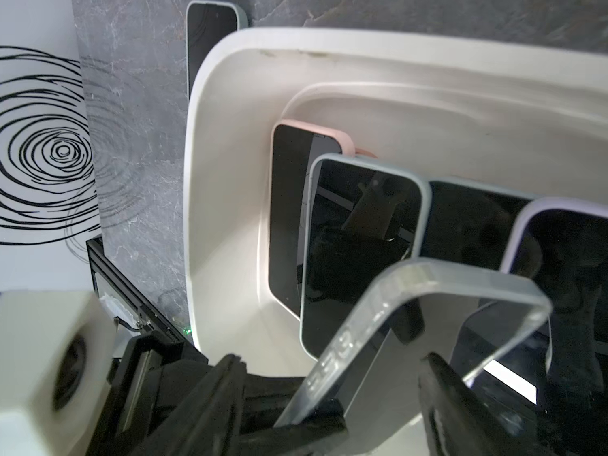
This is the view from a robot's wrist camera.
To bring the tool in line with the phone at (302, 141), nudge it left.
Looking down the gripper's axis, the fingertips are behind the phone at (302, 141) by 12.6 cm.
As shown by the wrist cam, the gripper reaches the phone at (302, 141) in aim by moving up.
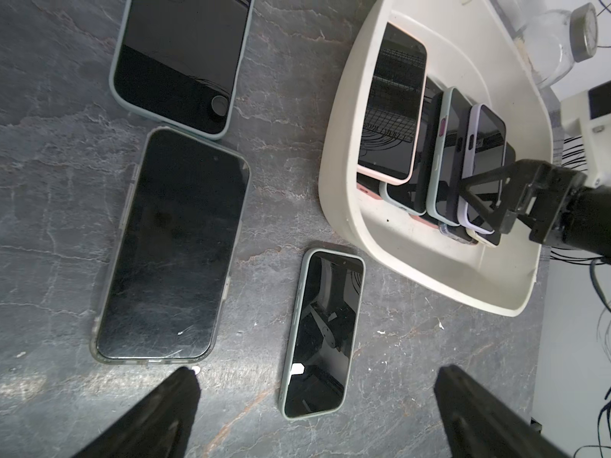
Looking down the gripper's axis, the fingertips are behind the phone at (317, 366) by 10.6 cm.
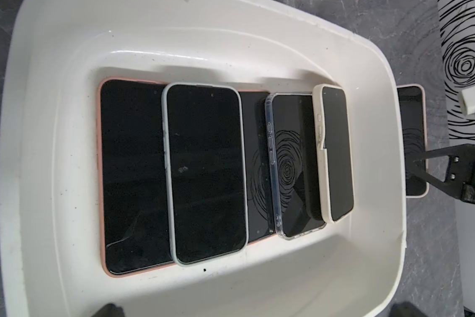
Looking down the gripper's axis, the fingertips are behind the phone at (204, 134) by 16.8 cm.
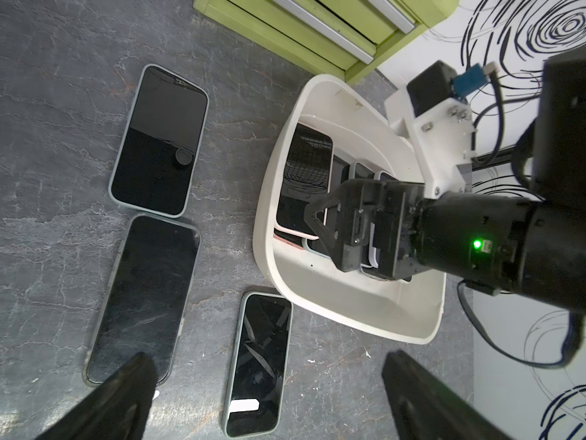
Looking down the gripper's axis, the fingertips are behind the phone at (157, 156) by 20.3 cm.
